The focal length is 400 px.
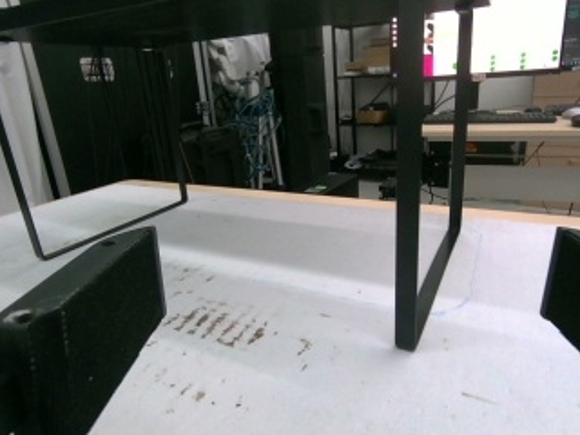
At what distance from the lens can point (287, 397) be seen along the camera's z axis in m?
0.202

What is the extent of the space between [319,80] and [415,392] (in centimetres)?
251.6

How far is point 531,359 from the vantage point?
0.209m

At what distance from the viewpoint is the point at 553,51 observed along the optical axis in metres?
1.305

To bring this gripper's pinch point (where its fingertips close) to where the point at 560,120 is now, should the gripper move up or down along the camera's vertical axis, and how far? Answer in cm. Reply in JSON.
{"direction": "up", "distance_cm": 33.0}

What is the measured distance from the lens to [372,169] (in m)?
3.126

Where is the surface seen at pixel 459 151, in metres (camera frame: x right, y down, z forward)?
(0.157, -0.061, 0.356)

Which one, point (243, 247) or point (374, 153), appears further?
point (374, 153)

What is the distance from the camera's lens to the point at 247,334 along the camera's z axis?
0.257 m

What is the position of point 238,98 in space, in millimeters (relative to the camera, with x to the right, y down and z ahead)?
(-340, -790, 2643)

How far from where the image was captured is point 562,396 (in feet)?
0.602

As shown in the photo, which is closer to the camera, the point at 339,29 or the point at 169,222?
the point at 169,222

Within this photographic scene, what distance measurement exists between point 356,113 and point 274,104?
0.939m

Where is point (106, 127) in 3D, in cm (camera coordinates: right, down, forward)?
(-91.6, -44.9, 202.1)

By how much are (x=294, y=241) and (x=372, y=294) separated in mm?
124

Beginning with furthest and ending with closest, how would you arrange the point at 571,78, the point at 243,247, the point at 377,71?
1. the point at 377,71
2. the point at 571,78
3. the point at 243,247

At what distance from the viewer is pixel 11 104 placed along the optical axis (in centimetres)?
161.6

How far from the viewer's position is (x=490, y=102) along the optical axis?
8.613ft

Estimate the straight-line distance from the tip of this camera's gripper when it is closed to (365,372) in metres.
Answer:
0.131

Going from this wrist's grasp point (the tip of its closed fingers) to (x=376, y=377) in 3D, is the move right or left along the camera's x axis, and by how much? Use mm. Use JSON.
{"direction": "right", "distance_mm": 30}

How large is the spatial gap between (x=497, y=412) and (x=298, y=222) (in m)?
0.295

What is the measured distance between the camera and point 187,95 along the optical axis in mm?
2477

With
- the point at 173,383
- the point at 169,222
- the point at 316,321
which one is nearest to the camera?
the point at 173,383

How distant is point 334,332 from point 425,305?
0.222 ft

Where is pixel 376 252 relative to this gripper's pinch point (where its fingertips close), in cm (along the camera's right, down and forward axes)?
(6.2, 2.6, 24.3)

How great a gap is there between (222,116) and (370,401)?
2.692 metres

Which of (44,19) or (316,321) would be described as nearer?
(316,321)
